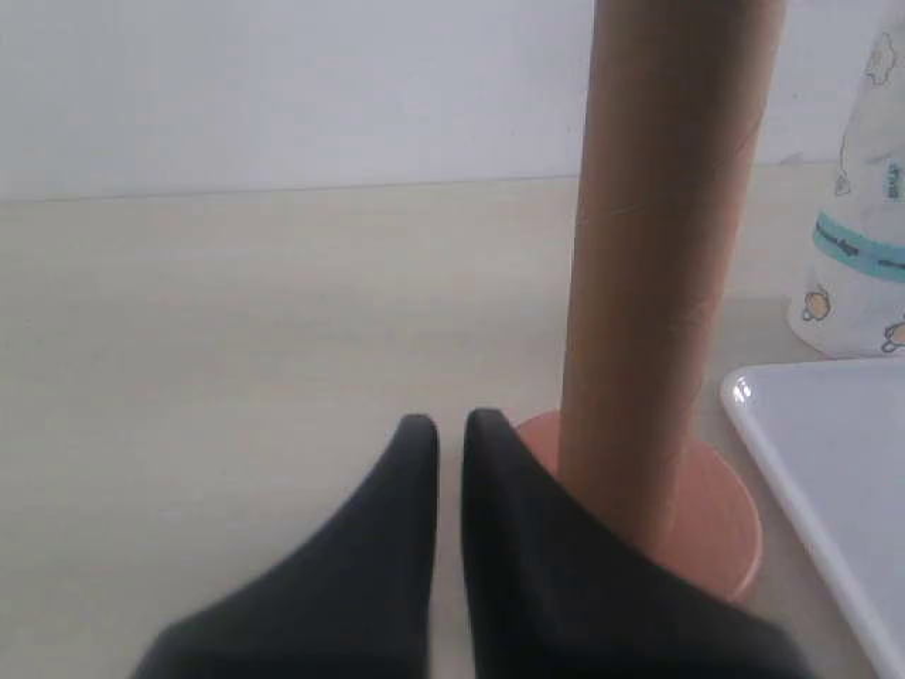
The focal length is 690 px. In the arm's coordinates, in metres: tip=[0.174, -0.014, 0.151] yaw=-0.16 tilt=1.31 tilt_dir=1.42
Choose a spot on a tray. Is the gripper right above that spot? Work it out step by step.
Tray: pixel (835, 483)
Where the gripper would land: below the image
Error right in the image ≈ 0.186 m
Error up in the image ≈ 0.155 m
Image right, in the arm's axes = (cos(yaw), sin(yaw)) = (cos(-0.16), sin(-0.16)) = (0.987, -0.159)
Image up, in the arm's axes = (-sin(yaw), cos(yaw)) = (0.159, 0.987)
Move = error right × image right + error up × image up = 0.186 × (0.987, -0.159) + 0.155 × (0.159, 0.987) = (0.208, 0.123) m
Goal = tip + move = (0.174, -0.014) + (0.208, 0.123) = (0.382, 0.109) m
Length of the move = √(0.208² + 0.123²) = 0.242 m
Lined up (within 0.02 m)? 0.242 ≥ 0.02, so no
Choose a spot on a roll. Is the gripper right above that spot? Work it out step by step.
Roll: pixel (863, 212)
Where the gripper would land: below the image
Error right in the image ≈ 0.226 m
Error up in the image ≈ 0.270 m
Image right, in the arm's axes = (cos(yaw), sin(yaw)) = (cos(-0.16), sin(-0.16)) = (0.987, -0.159)
Image up, in the arm's axes = (-sin(yaw), cos(yaw)) = (0.159, 0.987)
Move = error right × image right + error up × image up = 0.226 × (0.987, -0.159) + 0.270 × (0.159, 0.987) = (0.266, 0.231) m
Goal = tip + move = (0.174, -0.014) + (0.266, 0.231) = (0.440, 0.217) m
Length of the move = √(0.266² + 0.231²) = 0.352 m
Lined up (within 0.02 m)? 0.352 ≥ 0.02, so no
